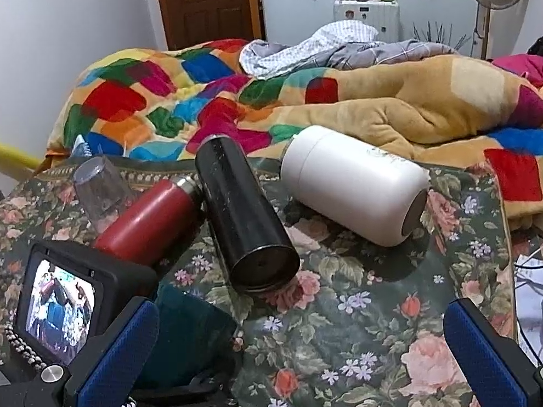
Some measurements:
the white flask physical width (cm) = 8
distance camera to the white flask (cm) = 28
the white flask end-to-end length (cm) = 14
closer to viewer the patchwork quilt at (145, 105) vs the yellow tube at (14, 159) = patchwork quilt
